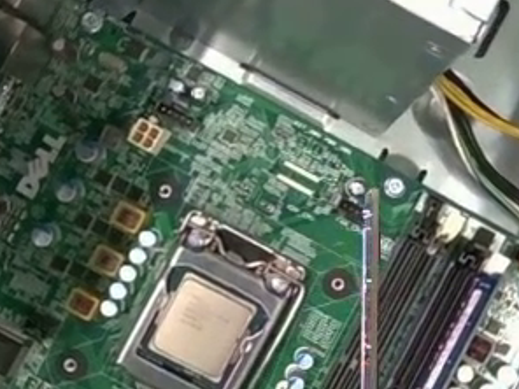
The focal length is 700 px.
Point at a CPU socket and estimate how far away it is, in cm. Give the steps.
Location: (228, 295)
Edges: (153, 295), (270, 353)
Span in pixels = √((270 - 153)² + (353 - 295)²) = 131 px
Real span ≈ 4.9 cm
Distance from the camera = focal length × real span / span in pixels = 700 × 4.9 / 131 = 26.2 cm
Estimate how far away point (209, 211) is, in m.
0.267
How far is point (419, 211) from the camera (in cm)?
27.0
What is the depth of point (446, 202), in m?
0.272
